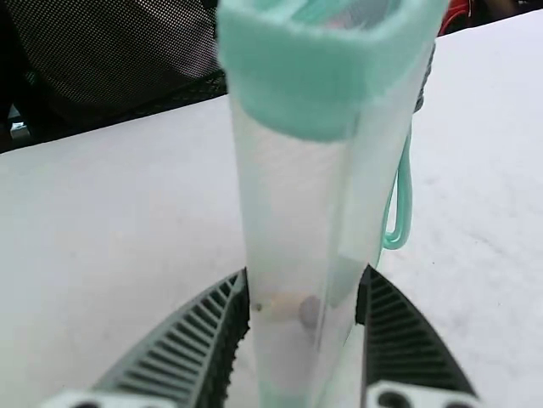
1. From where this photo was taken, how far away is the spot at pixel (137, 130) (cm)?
42.6 cm
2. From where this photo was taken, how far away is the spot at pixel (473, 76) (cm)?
40.7 cm
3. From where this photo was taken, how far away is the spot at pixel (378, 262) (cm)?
26.8 cm
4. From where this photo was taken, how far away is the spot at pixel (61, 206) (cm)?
35.7 cm
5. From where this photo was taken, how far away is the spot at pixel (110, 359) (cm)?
24.7 cm
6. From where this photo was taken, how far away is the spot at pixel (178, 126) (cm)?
42.1 cm
